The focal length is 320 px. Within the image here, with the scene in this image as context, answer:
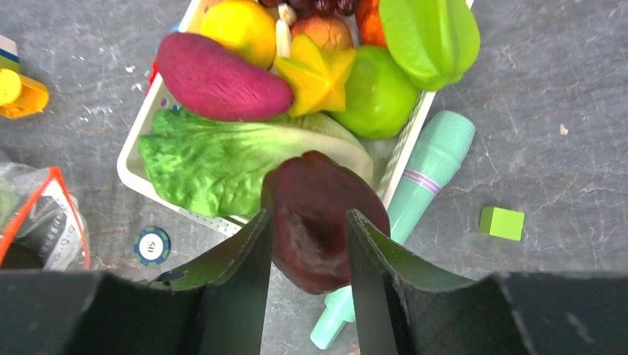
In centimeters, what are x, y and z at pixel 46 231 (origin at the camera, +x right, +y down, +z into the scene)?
(-28.8, 5.8, 34.3)

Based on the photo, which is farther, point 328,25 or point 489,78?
point 489,78

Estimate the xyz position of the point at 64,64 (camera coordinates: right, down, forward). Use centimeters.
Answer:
(-29.2, -13.4, 37.3)

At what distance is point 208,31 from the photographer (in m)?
0.25

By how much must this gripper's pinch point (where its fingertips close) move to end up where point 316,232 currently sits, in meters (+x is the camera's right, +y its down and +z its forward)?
(0.004, 0.011, 0.014)

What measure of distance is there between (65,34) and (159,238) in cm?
27.5

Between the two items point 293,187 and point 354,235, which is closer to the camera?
point 354,235

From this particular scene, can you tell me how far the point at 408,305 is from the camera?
5.1 centimetres

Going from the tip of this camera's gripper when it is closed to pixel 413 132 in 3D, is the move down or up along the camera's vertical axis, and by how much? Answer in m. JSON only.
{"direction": "up", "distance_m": 0.050}

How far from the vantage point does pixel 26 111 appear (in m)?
0.37

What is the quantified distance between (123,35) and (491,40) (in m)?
0.40

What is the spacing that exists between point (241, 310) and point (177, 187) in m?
0.15

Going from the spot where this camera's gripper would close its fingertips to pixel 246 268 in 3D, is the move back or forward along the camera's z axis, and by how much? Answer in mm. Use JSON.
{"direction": "back", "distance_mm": 62}

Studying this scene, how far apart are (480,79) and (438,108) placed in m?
0.05

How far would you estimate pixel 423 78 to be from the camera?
0.681ft

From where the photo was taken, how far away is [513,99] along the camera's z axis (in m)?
0.30

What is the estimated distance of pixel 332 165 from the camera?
0.608ft

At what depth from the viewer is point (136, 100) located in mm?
355

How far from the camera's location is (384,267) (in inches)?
3.18

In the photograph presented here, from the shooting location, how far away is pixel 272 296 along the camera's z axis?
31.1 cm

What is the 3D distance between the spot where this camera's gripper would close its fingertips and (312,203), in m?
0.02

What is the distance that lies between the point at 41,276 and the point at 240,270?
0.05m

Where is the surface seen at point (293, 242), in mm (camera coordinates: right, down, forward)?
(-10, 33, 164)

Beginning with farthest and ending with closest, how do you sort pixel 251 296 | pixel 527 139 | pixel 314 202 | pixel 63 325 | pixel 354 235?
pixel 527 139, pixel 314 202, pixel 354 235, pixel 251 296, pixel 63 325

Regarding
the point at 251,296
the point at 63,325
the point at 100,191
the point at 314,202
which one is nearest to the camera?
the point at 63,325

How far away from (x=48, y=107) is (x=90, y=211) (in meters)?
0.14

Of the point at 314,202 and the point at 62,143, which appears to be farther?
the point at 62,143
